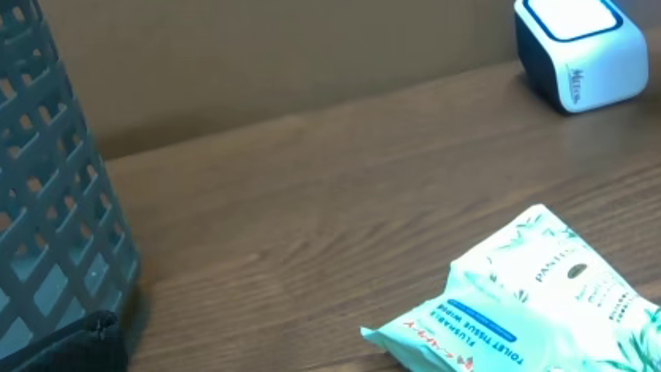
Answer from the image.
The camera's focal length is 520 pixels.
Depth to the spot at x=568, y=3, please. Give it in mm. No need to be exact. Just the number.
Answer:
473
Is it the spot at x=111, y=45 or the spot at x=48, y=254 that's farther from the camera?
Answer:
spot at x=111, y=45
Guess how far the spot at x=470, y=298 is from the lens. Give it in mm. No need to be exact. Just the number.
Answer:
279
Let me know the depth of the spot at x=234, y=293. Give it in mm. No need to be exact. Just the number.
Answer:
385
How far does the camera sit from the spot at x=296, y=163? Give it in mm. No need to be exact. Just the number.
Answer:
526
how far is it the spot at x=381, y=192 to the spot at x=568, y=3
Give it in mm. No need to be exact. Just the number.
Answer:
265
